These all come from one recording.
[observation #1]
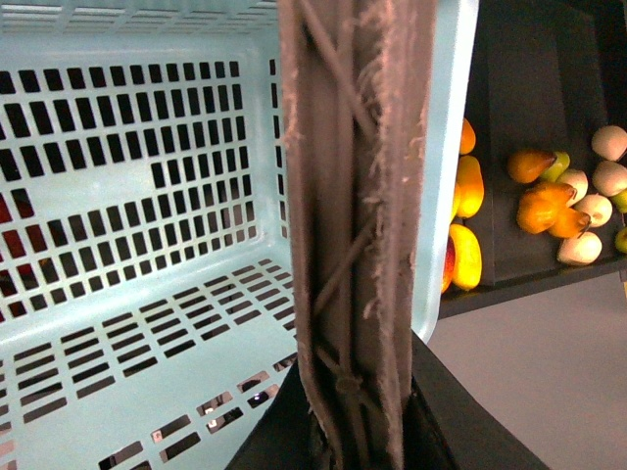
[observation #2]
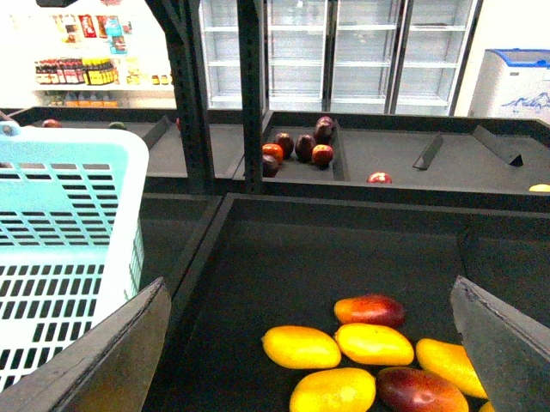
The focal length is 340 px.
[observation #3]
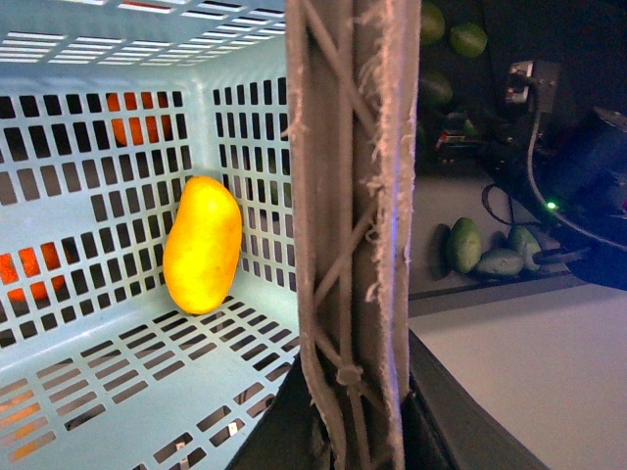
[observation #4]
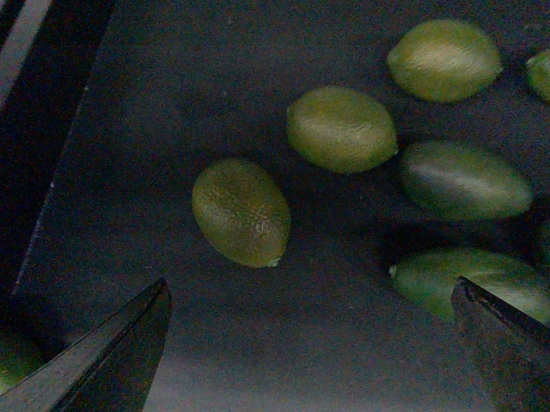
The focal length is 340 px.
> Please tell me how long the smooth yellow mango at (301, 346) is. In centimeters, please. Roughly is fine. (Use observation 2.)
approximately 12 cm
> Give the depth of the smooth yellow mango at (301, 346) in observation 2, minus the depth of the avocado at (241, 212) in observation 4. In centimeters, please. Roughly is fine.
29 cm
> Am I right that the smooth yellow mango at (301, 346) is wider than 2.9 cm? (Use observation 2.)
yes
